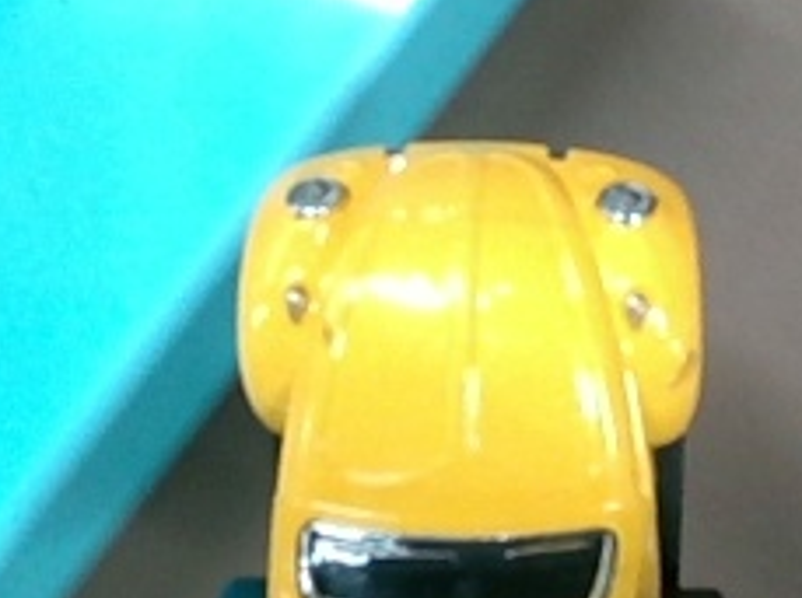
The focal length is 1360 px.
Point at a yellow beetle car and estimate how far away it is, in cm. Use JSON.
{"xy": [471, 312], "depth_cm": 13.0}
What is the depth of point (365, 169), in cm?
14.5
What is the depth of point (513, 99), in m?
0.305
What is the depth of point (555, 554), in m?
0.125
